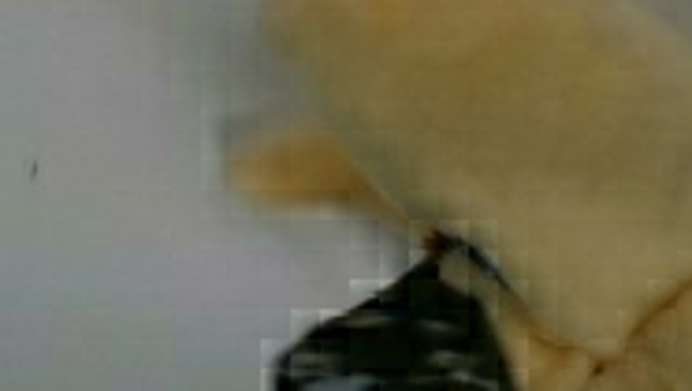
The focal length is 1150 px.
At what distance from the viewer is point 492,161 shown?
168mm

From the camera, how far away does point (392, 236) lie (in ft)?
0.630

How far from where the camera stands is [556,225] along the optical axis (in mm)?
164

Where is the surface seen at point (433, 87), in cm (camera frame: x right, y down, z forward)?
(1.3, -1.6, 17.1)

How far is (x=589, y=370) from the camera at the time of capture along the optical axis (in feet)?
0.518

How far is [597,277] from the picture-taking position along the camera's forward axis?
160 millimetres

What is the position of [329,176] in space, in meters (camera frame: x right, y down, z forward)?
(-0.003, -0.003, 0.188)

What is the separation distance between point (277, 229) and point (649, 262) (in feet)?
0.200

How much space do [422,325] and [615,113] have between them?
52mm

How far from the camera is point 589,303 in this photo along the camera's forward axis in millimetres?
158

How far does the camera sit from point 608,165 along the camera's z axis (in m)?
0.166

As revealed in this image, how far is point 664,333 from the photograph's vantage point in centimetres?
15.7

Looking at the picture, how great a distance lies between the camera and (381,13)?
0.172 m

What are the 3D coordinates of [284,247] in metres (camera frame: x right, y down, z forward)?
(-0.010, 0.008, 0.190)
